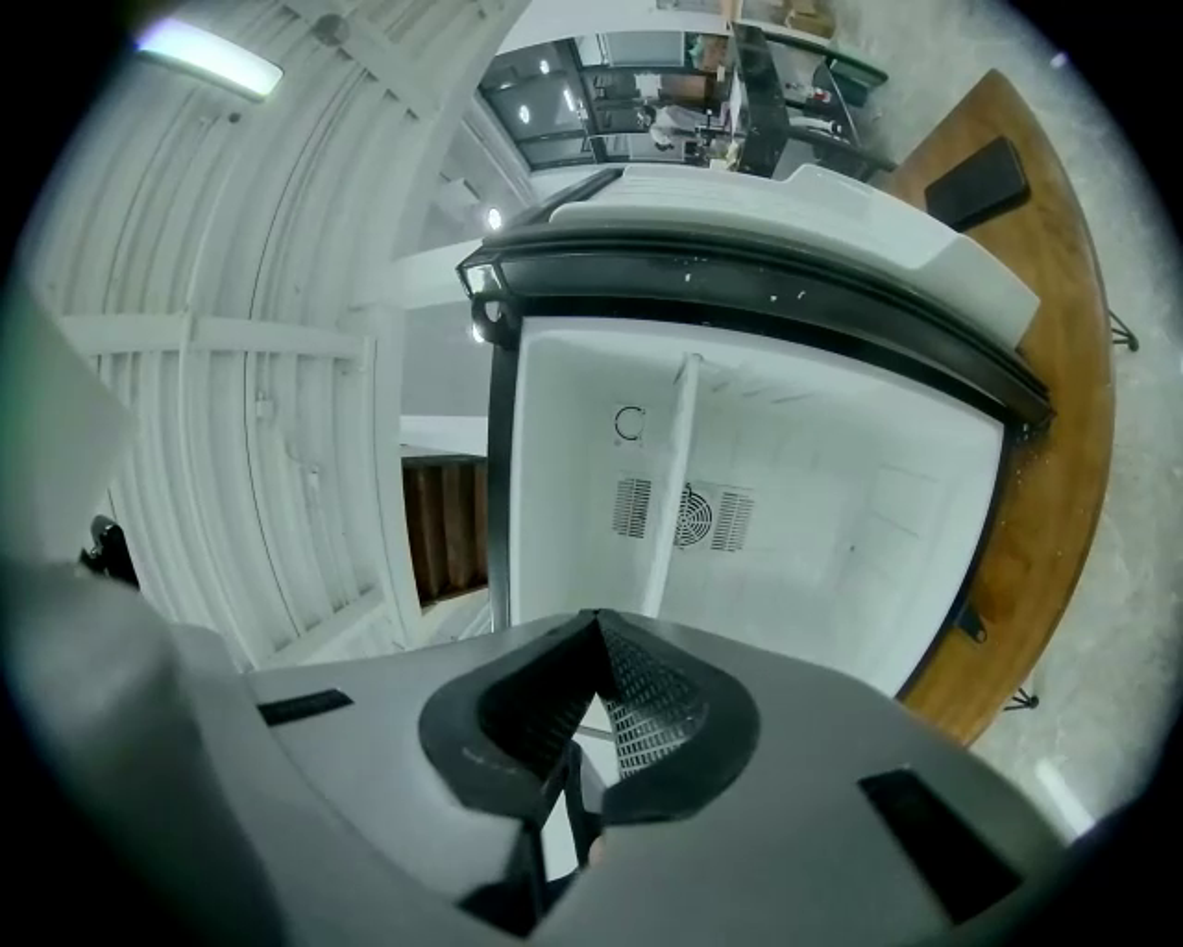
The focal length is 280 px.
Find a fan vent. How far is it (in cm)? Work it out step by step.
Pixel: (631, 515)
Edge pixels: (627, 535), (635, 478)
Apparent size = sqrt((635 - 627)^2 + (535 - 478)^2) = 58 px
Real size: about 8.5 cm
Depth = focal length * real size / apparent size = 280 * 8.5 / 58 = 41.0 cm
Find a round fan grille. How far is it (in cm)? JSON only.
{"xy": [692, 511], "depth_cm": 37.4}
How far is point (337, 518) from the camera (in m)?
1.38
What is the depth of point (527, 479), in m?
0.20
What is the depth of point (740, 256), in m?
0.10
